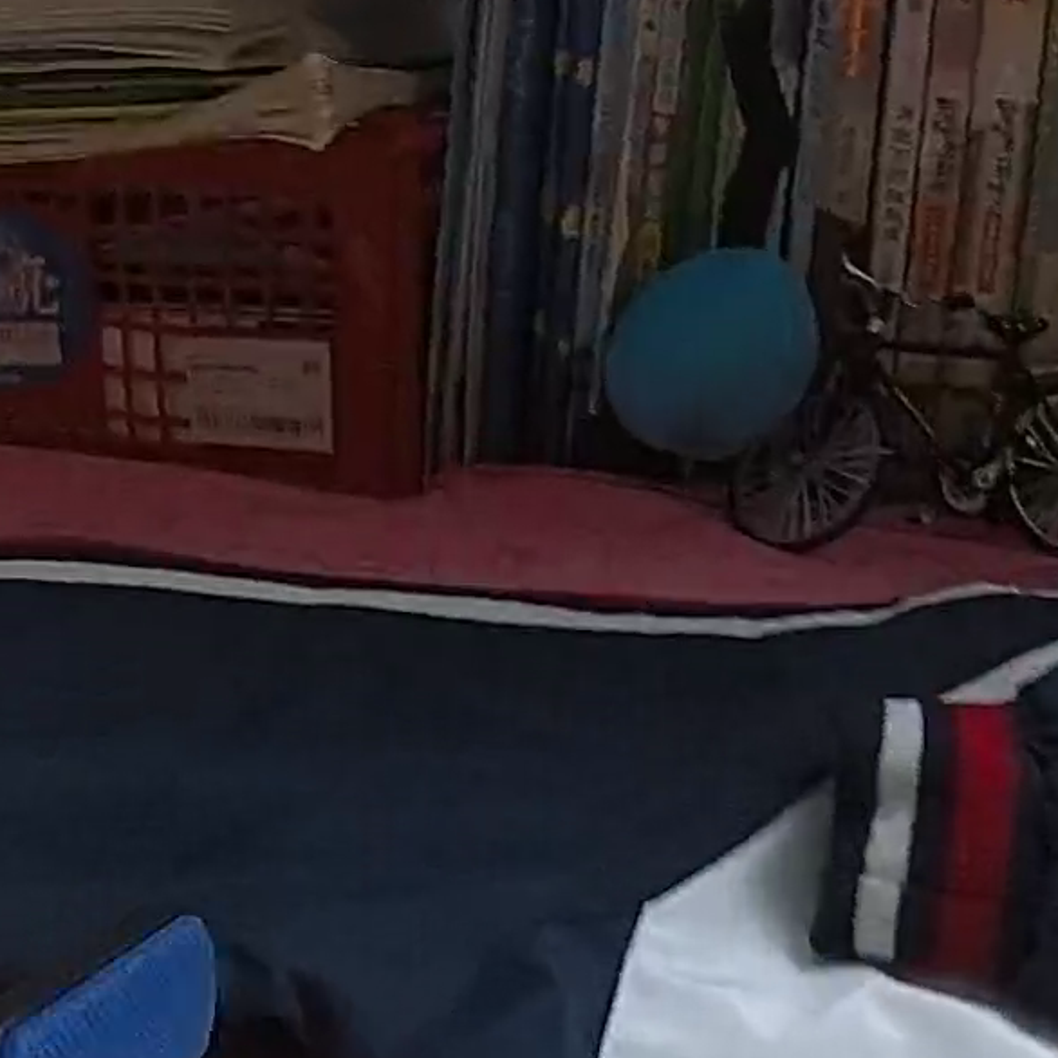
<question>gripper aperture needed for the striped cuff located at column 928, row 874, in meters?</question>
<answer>Maybe 0.041 meters.</answer>
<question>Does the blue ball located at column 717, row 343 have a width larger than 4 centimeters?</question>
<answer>Yes.</answer>
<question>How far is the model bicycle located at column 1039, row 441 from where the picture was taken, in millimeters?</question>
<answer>Roughly 474 millimeters.</answer>
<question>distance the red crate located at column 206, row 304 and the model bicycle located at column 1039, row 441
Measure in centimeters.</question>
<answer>Around 30.3 centimeters.</answer>
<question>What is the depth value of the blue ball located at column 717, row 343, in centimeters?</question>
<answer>43.2 centimeters, roughly.</answer>
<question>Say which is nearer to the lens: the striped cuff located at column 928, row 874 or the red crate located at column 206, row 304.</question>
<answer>the striped cuff</answer>
